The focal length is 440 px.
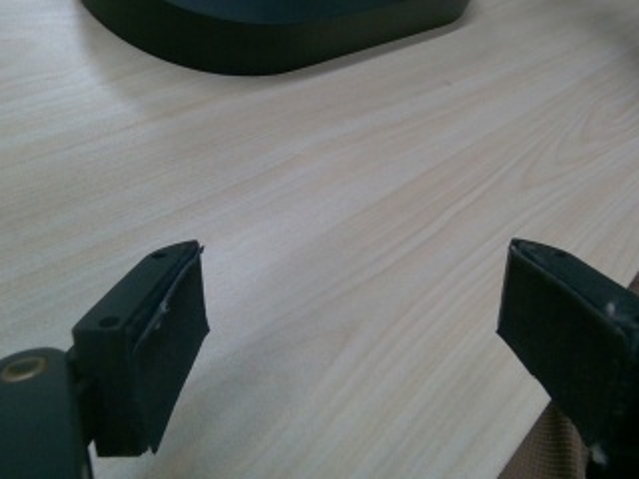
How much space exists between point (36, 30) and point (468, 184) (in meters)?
0.216

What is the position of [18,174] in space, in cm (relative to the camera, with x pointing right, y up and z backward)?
(-10.8, 2.3, -15.3)

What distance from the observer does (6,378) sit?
0.061 meters

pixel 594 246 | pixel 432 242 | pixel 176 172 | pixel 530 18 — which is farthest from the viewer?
pixel 530 18

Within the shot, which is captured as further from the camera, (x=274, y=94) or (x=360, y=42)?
(x=360, y=42)

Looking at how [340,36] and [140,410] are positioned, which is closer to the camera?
[140,410]

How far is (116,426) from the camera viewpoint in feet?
0.220

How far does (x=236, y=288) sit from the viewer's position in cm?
15.6

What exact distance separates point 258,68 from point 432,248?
122mm

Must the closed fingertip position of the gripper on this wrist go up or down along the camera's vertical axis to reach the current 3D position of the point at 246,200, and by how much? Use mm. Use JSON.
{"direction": "up", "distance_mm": 24}

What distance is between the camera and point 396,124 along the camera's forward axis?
23.3cm

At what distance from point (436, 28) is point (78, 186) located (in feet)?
0.840

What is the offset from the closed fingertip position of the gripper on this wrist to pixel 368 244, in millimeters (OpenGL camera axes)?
(13, 5, -71)

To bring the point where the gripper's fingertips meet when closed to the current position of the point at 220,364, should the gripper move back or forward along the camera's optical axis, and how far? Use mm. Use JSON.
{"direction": "forward", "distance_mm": 27}

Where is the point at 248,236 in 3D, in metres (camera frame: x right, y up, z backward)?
(-0.028, 0.001, -0.169)

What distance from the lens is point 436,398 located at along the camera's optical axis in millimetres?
158

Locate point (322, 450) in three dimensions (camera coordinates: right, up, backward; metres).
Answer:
(0.001, -0.067, -0.137)

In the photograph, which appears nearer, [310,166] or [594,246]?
[310,166]

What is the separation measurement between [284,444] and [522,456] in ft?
0.359

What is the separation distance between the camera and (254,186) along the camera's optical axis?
183 mm

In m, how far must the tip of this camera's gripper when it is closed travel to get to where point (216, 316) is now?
0.059

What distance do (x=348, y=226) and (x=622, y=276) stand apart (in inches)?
5.88

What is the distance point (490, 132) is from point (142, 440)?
0.807 ft

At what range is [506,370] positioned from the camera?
17.3 cm

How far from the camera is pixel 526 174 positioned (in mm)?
245

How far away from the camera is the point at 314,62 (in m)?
0.237

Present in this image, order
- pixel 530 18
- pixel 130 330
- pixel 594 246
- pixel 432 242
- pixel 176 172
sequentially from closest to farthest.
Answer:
pixel 130 330
pixel 176 172
pixel 432 242
pixel 594 246
pixel 530 18
